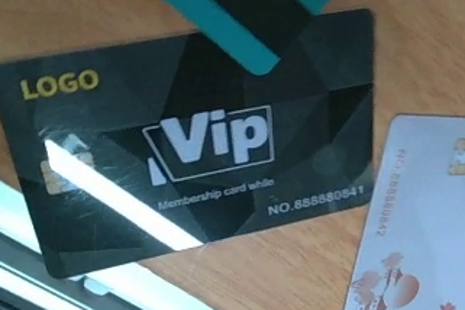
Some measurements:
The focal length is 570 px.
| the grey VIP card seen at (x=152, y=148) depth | 12.9 centimeters |
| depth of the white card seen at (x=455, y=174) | 16.1 centimeters |
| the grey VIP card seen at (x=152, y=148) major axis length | 8.4 centimeters |
